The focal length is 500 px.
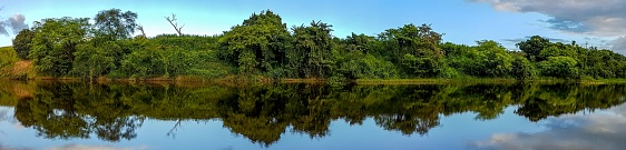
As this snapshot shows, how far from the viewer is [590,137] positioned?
15.1 metres

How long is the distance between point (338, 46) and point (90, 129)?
137ft

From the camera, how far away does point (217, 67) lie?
5240cm

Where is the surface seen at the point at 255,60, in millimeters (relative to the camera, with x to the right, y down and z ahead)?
(-5749, -1456, 50720)

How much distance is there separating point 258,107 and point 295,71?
1103 inches

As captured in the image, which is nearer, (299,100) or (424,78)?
(299,100)

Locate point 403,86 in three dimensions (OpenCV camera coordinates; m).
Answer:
(8.58, 1.05, 46.16)

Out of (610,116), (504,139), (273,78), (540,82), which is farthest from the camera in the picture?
(540,82)

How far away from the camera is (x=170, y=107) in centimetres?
2425

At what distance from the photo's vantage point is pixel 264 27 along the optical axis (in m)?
51.2

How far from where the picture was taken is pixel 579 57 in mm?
72206

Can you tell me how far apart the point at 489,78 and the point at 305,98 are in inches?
1563

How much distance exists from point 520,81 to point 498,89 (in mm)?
21056

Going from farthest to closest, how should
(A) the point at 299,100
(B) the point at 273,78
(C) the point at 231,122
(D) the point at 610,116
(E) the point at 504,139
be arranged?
(B) the point at 273,78, (A) the point at 299,100, (D) the point at 610,116, (C) the point at 231,122, (E) the point at 504,139

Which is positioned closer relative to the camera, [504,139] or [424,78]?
[504,139]

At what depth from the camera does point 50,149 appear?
42.7 feet

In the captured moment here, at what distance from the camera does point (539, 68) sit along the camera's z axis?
67.2 m

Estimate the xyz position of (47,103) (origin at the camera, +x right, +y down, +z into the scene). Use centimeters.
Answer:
(-1312, 145, 2549)

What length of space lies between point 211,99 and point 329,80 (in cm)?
2396

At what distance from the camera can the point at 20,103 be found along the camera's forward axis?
2606cm

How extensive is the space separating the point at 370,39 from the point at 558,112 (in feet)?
126

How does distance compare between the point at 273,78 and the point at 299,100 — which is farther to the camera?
the point at 273,78

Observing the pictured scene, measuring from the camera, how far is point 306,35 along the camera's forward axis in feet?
163
